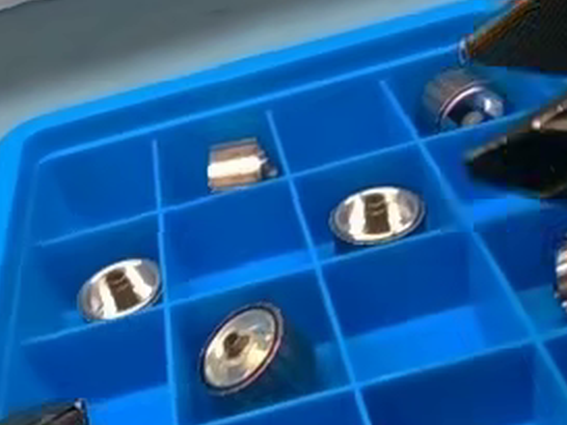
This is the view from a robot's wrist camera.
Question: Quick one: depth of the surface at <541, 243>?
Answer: 0.271 metres

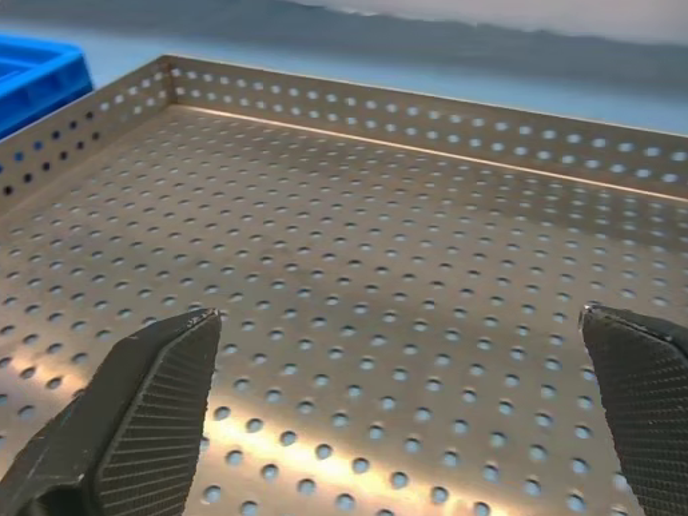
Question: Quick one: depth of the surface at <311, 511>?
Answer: 0.192 metres

